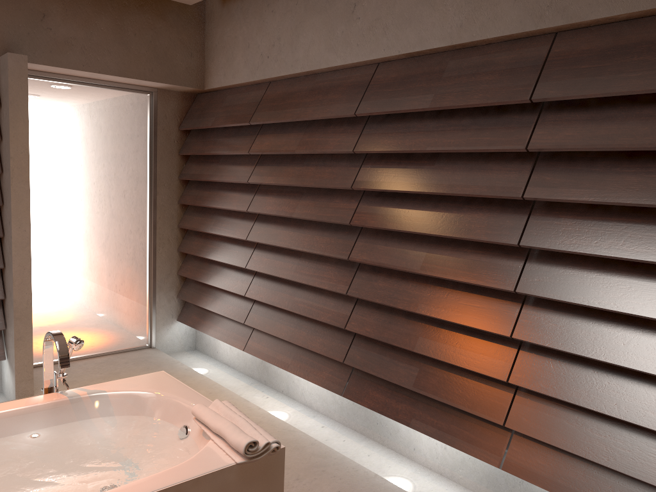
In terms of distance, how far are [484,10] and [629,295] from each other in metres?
1.31

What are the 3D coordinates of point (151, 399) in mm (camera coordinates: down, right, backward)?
(611, -703, -2263)

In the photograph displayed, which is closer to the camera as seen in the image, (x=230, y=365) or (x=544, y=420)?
(x=544, y=420)

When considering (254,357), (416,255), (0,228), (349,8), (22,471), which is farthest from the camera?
(254,357)

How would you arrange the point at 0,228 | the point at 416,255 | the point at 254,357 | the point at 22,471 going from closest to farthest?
the point at 22,471 < the point at 416,255 < the point at 0,228 < the point at 254,357

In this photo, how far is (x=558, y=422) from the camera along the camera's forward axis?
223 centimetres

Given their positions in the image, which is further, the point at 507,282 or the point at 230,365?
the point at 230,365

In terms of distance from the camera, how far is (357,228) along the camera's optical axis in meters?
3.09

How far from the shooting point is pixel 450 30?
2563mm

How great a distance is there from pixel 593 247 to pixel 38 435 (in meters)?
2.11

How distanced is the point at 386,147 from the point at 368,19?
2.31 ft

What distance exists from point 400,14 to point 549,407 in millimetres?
1927

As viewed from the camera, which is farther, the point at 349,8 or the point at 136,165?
the point at 136,165

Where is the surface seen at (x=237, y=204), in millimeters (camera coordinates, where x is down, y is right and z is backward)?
(-280, -614, -3847)

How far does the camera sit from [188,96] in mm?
4420

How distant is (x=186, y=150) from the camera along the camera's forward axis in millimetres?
4346

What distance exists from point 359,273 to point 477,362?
2.76ft

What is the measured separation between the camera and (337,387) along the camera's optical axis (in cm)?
316

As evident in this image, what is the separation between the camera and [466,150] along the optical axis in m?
2.44

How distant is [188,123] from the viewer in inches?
170

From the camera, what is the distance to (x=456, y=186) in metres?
2.50

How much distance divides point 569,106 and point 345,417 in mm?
2115

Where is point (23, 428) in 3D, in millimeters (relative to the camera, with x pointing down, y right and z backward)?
(663, -1105, -2060)
